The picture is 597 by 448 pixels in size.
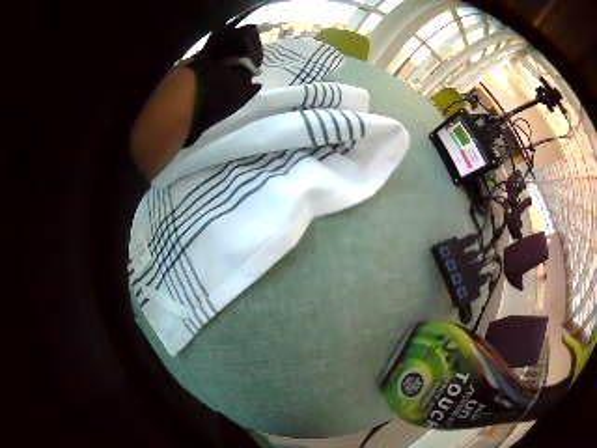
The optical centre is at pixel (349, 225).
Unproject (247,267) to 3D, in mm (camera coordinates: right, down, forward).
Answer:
(-80, 33, 99)

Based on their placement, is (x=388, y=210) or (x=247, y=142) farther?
(x=388, y=210)

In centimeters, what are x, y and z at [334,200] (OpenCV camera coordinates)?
(-1.4, -2.3, 13.8)

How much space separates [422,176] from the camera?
219 millimetres

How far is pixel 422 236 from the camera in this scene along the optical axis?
18.3cm

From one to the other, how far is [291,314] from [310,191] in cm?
10.6

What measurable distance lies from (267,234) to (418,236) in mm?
167

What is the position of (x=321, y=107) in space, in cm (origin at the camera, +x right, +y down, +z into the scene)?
(-3.2, -13.6, 13.9)

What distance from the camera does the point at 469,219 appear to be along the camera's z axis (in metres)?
0.253

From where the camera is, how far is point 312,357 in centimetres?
10.4

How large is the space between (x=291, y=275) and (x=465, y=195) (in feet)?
1.183

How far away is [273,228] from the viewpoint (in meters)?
0.110

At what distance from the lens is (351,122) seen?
120mm

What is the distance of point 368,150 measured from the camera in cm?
15.7

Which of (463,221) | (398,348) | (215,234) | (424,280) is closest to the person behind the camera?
(215,234)

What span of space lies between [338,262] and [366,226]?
4.7 centimetres

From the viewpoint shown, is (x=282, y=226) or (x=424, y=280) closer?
(x=282, y=226)

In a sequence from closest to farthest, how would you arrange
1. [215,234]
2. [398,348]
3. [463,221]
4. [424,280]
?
[215,234], [398,348], [424,280], [463,221]

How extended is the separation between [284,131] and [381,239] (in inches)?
5.64

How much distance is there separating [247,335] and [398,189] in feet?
0.750

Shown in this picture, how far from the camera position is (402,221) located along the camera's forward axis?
0.579ft

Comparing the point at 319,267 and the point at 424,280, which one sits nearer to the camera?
the point at 319,267

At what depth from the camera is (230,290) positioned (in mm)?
90
